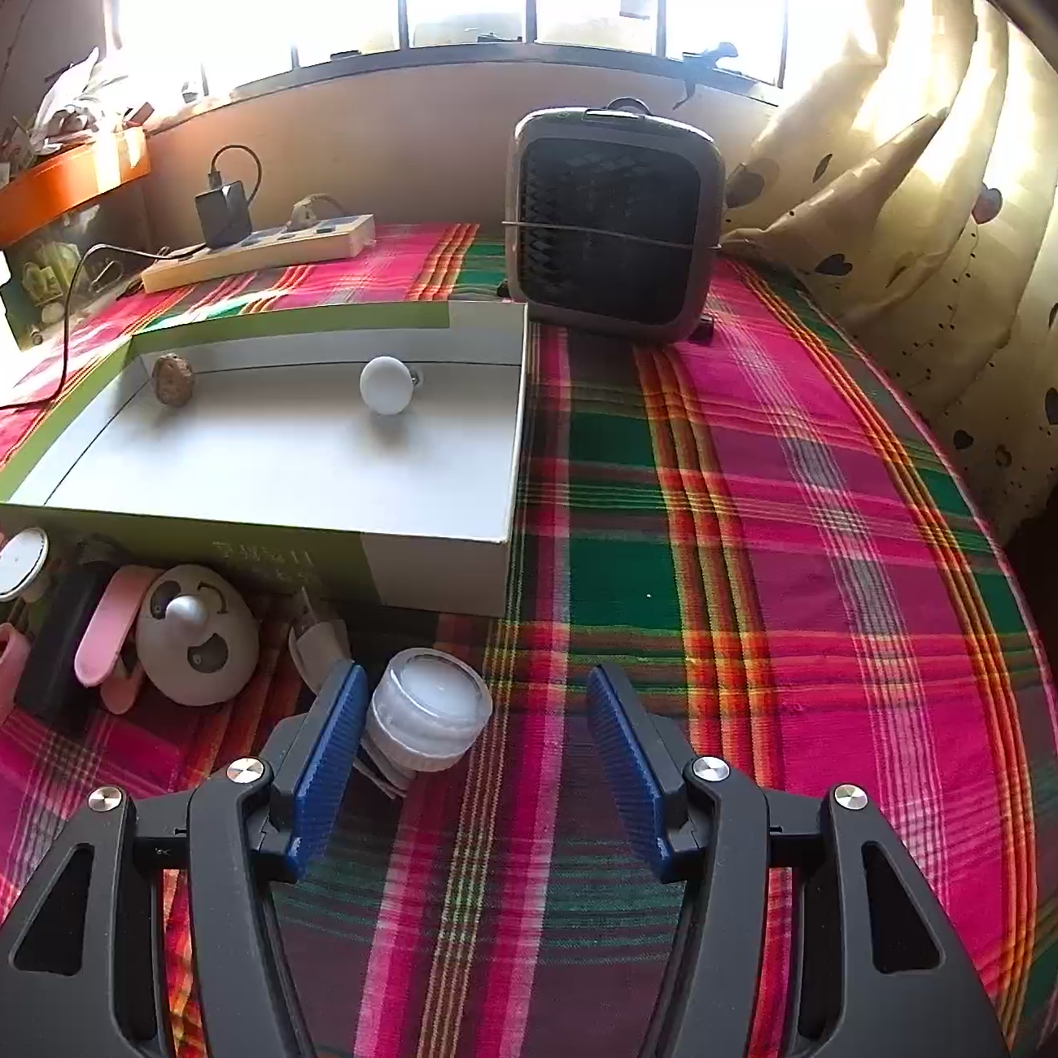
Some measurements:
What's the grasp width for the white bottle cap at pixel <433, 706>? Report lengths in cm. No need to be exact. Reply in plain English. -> It measures about 3 centimeters.
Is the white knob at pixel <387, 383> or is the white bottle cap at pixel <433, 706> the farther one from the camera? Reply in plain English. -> The white knob is further.
